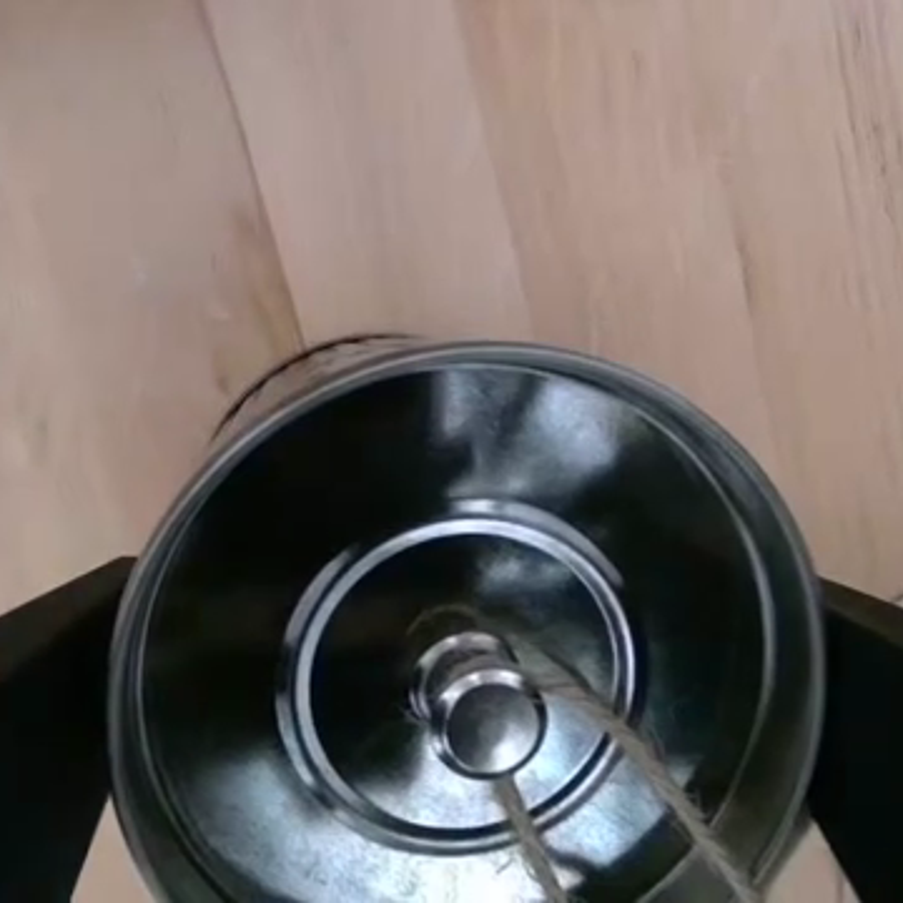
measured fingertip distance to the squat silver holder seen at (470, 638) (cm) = 3
